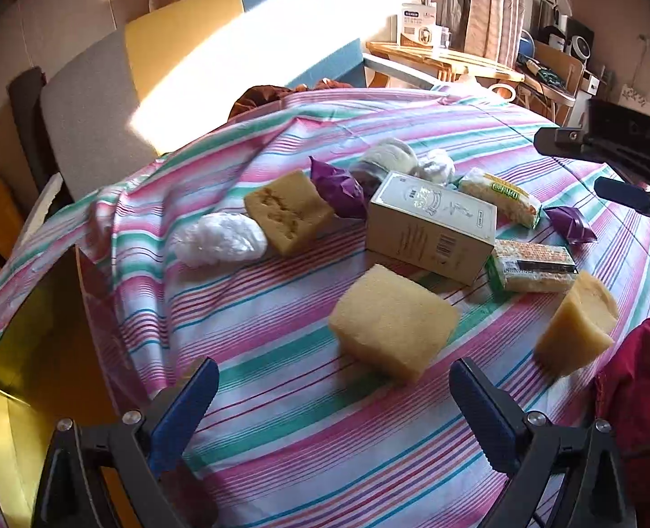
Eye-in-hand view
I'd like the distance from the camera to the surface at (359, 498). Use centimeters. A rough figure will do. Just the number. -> 11
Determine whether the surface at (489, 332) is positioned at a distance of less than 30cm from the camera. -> Yes
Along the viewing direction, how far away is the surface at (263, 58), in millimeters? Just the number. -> 680
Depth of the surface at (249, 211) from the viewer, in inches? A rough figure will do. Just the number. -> 9
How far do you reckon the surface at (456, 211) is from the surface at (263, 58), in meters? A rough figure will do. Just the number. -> 0.83
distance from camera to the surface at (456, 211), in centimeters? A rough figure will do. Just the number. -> 19
